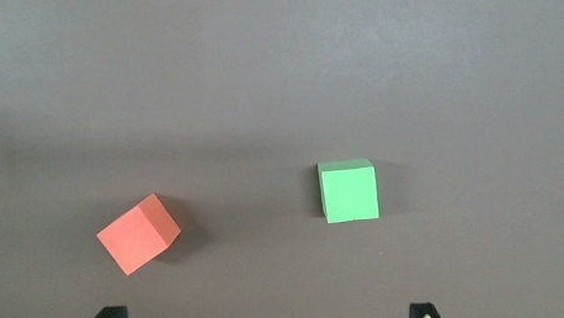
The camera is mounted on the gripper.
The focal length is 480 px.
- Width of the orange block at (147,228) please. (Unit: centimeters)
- It's about 7.9 centimeters across.
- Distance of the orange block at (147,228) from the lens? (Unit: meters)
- Close to 0.538 meters.
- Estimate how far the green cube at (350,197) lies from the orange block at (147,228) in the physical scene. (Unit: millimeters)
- They're about 232 millimeters apart.
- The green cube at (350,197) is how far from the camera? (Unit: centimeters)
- Around 53.4 centimeters.
